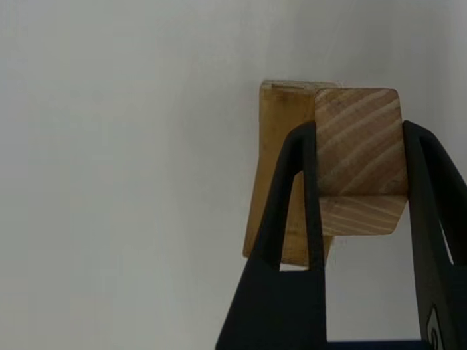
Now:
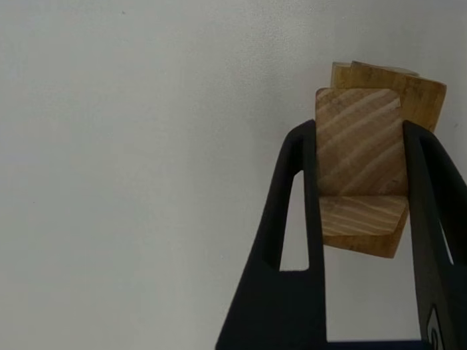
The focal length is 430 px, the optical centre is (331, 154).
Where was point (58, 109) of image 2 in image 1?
[0, 133]
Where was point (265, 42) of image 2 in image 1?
[199, 61]
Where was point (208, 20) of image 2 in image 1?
[143, 42]
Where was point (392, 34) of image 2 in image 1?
[322, 48]
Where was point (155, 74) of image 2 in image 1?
[94, 95]
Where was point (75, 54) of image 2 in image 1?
[13, 79]
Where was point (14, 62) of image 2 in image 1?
out of view
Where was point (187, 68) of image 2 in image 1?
[125, 89]
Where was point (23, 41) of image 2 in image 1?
out of view
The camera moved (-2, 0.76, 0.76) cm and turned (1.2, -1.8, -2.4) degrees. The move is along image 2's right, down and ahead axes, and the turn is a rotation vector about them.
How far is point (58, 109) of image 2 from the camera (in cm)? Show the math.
Match in image 1: (0, 133)
Lens distortion: too large to triangulate
Estimated depth ≈ 17.1 cm
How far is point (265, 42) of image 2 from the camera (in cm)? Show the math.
Match in image 1: (199, 61)
Lens distortion: small
Without the rotation = (199, 61) rotated by (-1.2, 1.8, 2.4) degrees = (218, 66)
Disparity in x = 218 − 265 = -47 px
Pixels from centre = 218 − 331 = -113 px
Depth = (focal length × move right − pixels from centre × move ahead) / disparity = (430 × (-2) − (-113) × 0.76) / (-47) = (-860 − (-85.88)) / (-47) = -774.12 / (-47) = 16.5 cm
